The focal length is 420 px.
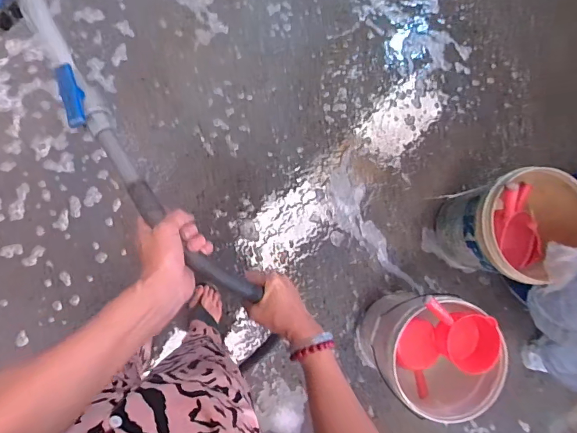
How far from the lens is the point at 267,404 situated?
1356mm

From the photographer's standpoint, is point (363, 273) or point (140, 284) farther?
point (363, 273)

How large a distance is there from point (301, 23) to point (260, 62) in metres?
0.191

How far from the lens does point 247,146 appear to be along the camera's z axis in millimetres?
1374

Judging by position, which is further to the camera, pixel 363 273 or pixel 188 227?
pixel 363 273

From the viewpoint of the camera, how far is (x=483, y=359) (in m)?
1.127

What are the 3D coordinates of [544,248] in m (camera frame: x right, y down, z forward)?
(0.703, 0.087, 1.177)

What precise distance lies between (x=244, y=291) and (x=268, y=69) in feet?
3.464

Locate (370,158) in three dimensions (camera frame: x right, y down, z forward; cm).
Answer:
(27.9, -20.0, 145.4)

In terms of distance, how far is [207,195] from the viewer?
1347mm

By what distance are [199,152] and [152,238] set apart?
36.83 inches

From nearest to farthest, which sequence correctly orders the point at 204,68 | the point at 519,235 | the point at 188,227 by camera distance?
the point at 188,227 < the point at 519,235 < the point at 204,68

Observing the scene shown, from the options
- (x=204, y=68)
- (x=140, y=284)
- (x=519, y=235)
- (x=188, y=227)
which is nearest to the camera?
(x=140, y=284)

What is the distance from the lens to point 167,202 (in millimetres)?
1329

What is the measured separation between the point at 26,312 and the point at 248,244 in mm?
698

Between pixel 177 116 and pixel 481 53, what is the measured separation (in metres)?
1.062

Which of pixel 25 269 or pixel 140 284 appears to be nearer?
pixel 140 284

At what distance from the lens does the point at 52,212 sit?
1276 mm

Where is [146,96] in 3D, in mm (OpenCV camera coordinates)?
(-450, -379, 1328)

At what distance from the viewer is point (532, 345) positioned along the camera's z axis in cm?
153.9

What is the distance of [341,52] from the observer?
1428mm

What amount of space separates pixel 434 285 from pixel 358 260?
11.68 inches

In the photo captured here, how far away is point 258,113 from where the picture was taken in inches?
54.64
